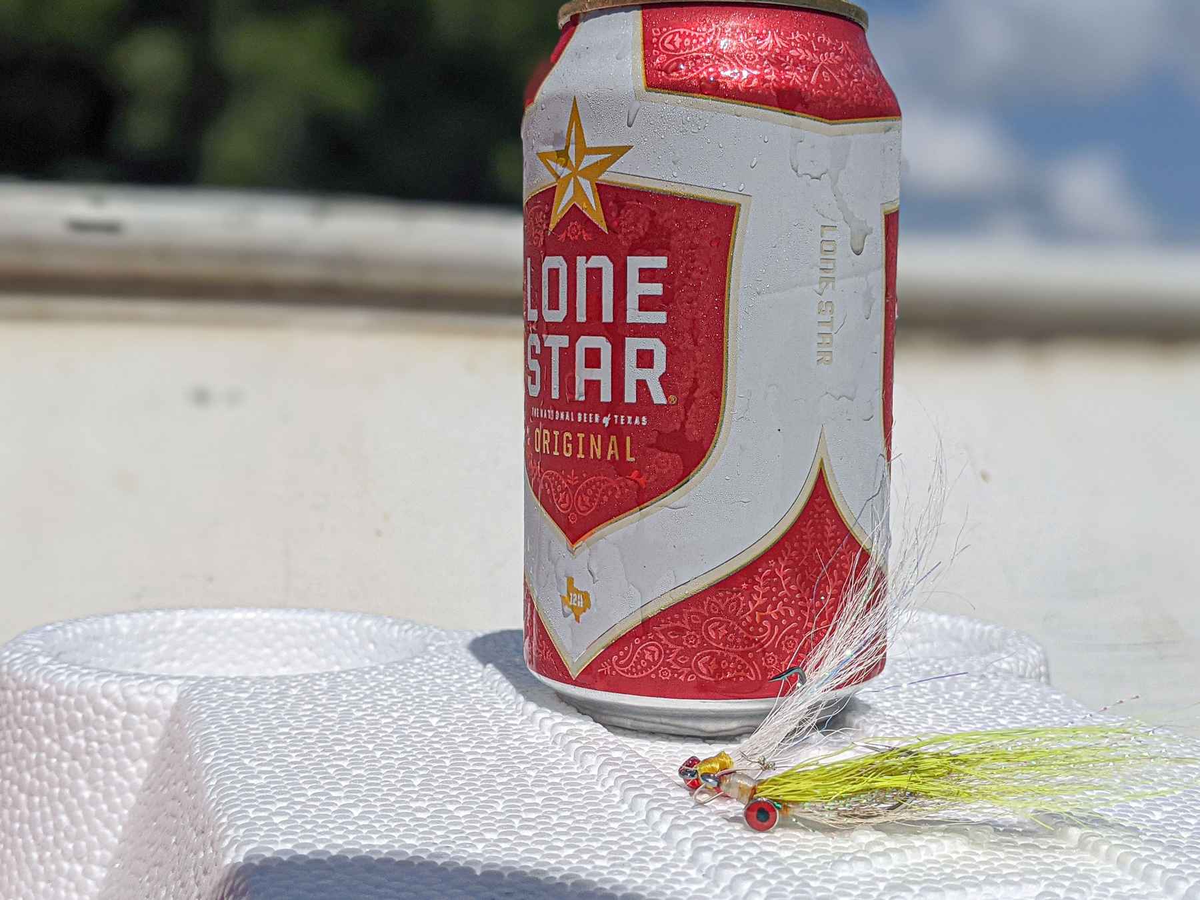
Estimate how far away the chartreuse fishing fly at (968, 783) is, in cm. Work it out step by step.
Edges: (688, 790), (1192, 761)
Real size ≈ 7.4 cm
Apparent size = √((1192 - 688)² + (790 - 761)²) = 505 px
Focal length ≈ 1190 px
Depth = focal length · real size / apparent size = 1190 · 7.4 / 505 = 17.4 cm
